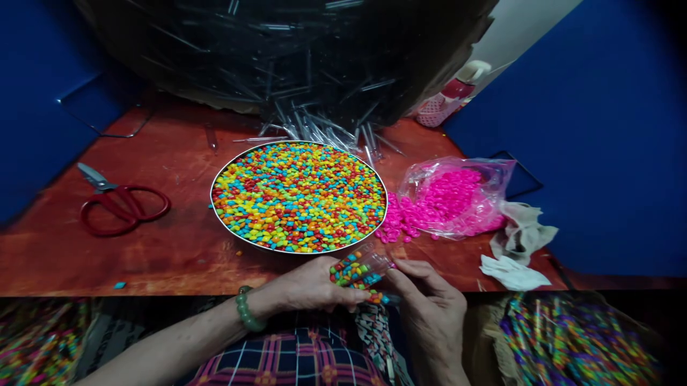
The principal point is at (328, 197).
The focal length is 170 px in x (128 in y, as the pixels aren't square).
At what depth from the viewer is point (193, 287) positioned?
0.22 metres

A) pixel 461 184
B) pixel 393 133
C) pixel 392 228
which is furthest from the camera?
pixel 393 133

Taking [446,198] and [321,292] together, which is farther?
[446,198]

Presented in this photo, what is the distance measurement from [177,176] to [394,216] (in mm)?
418

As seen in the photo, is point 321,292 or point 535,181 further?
point 535,181

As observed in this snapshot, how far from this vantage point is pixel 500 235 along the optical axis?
0.36 metres

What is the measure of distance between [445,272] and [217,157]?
0.52m

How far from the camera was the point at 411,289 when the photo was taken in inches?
7.29

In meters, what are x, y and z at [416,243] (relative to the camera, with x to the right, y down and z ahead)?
(0.169, 0.116, 0.322)

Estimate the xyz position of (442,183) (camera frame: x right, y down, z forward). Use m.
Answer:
(0.266, -0.043, 0.389)

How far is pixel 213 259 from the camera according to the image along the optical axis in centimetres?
24.4

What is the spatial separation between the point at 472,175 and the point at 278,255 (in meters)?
0.47

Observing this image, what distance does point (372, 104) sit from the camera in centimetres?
45.9

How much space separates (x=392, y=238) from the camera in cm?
30.9

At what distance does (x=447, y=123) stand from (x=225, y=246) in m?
0.78

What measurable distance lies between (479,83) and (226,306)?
83.2 centimetres

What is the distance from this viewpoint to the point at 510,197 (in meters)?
0.41

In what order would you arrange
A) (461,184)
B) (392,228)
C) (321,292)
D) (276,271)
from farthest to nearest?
(461,184)
(392,228)
(276,271)
(321,292)

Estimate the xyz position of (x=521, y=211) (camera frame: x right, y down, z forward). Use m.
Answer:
(0.400, 0.037, 0.346)

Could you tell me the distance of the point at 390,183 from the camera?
402 millimetres

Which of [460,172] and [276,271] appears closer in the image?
[276,271]

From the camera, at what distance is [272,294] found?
172mm

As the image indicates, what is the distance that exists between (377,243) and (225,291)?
0.25 meters
